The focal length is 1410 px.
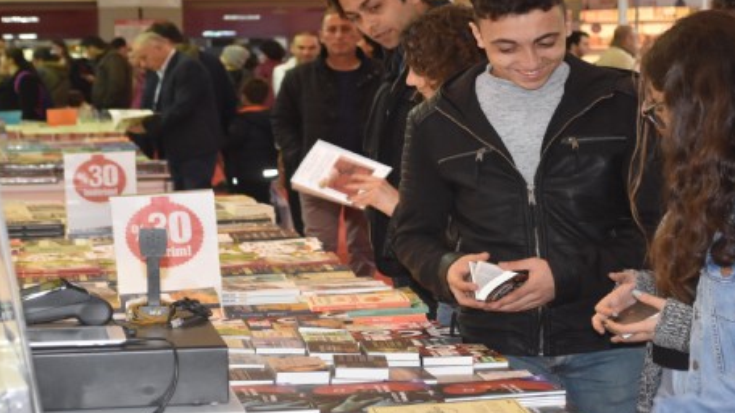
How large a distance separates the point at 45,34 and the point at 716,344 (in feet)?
63.3

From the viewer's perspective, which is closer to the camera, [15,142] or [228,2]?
[15,142]

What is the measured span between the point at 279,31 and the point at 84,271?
18.4 m

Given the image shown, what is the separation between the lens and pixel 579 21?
16.9 metres

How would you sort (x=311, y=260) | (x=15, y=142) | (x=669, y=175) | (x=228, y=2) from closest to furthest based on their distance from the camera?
(x=669, y=175) → (x=311, y=260) → (x=15, y=142) → (x=228, y=2)

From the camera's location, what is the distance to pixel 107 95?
41.6ft

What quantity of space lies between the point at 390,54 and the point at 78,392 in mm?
2851

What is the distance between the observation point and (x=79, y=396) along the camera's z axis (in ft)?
5.28

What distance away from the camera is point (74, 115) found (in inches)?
399

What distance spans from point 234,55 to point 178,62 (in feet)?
19.2

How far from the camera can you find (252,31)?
21.9 metres

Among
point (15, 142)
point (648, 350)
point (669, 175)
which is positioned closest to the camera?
point (669, 175)

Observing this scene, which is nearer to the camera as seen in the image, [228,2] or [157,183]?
[157,183]

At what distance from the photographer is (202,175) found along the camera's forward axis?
30.5 feet

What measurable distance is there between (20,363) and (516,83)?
6.04 feet

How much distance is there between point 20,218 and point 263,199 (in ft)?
16.2

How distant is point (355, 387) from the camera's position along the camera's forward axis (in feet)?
7.67

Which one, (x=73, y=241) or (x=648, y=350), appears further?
(x=73, y=241)

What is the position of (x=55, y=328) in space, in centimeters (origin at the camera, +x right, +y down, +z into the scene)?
(-37, 14, 168)

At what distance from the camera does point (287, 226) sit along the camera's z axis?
8.59 meters

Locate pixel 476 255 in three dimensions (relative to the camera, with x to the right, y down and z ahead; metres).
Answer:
(0.22, 0.10, 2.84)

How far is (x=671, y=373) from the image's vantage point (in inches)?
94.0

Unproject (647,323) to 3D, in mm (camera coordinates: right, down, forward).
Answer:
(487, 204, 2453)
